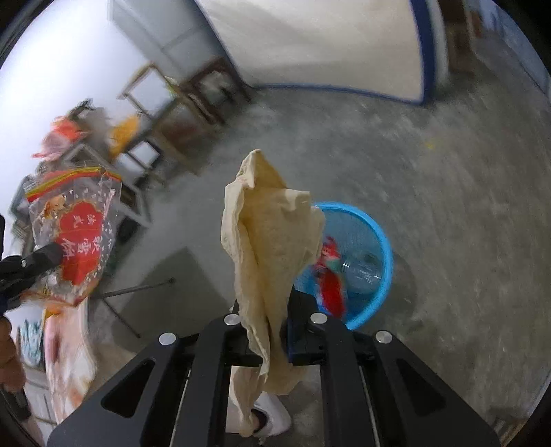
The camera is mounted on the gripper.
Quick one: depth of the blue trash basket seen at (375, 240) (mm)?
345
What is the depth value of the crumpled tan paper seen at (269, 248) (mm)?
82
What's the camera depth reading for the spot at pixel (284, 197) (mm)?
83
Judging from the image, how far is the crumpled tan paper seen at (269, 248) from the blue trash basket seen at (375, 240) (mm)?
321
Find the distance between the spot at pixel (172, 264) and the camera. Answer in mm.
879
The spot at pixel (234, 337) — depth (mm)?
74
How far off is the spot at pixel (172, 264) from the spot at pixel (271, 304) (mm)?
933
